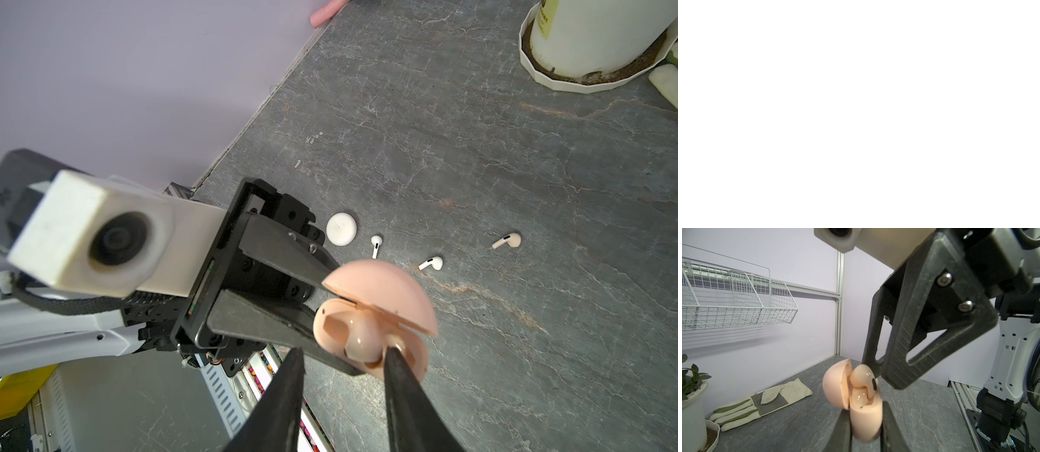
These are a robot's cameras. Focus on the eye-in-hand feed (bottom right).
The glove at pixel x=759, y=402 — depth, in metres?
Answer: 0.417
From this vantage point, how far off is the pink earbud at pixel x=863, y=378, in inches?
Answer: 3.3
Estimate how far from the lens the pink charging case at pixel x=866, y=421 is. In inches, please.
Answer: 2.7
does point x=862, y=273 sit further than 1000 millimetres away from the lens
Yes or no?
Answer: no
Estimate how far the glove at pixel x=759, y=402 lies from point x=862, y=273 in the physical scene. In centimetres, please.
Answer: 77.4
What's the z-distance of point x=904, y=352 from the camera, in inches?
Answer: 2.7
